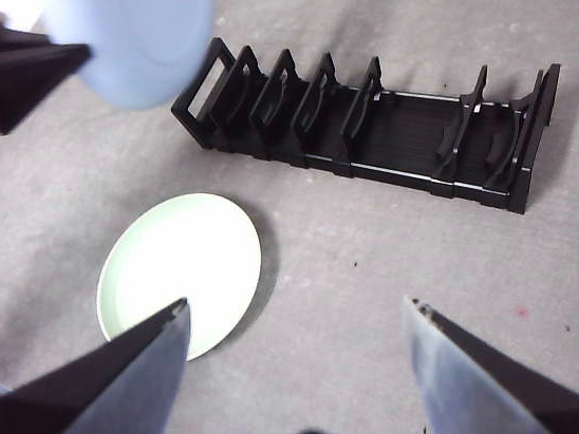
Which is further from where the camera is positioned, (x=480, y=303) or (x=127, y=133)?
(x=127, y=133)

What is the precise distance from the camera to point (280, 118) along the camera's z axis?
577 mm

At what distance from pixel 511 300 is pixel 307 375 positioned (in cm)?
19.9

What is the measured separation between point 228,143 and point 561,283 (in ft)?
1.284

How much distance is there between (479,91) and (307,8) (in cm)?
32.7

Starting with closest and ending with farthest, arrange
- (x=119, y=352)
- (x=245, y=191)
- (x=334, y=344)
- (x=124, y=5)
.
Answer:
(x=119, y=352), (x=124, y=5), (x=334, y=344), (x=245, y=191)

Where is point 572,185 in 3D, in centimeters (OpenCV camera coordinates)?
(26.8, -3.0, 44.5)

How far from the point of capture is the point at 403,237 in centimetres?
48.1

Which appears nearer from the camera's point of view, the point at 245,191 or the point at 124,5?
the point at 124,5

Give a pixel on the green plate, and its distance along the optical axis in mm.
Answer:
(183,272), 552 mm

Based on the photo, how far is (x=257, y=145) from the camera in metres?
0.567

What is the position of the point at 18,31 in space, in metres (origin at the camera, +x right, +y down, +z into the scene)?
(-0.198, -0.137, 0.358)

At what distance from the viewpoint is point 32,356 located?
1.878 feet

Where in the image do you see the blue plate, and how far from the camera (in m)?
(141,30), 0.373 m

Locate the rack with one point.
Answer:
[383, 136]

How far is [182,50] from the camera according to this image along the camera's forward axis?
1.350 feet

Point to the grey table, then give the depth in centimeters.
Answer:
[383,272], 47.2 centimeters

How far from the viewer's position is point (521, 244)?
17.23 inches

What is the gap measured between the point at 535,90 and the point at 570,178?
0.313 feet

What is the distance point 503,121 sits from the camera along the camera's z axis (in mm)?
484

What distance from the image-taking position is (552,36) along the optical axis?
52.4 cm
